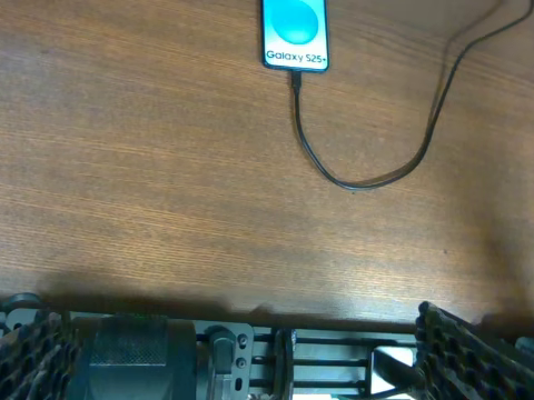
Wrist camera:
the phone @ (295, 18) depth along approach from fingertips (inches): 14.8
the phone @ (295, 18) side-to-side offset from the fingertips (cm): right 5.0
